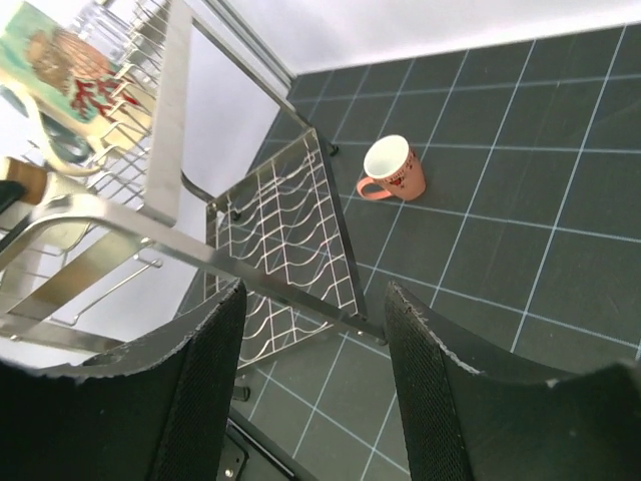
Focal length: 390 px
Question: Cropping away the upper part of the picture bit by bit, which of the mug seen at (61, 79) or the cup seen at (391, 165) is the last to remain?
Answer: the cup

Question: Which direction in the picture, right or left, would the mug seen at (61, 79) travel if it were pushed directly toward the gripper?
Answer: right

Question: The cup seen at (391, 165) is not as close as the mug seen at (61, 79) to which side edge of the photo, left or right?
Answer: left

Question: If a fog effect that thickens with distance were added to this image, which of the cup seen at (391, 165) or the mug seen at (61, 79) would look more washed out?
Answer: the cup

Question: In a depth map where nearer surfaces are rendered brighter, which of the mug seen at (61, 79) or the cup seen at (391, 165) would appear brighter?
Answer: the mug

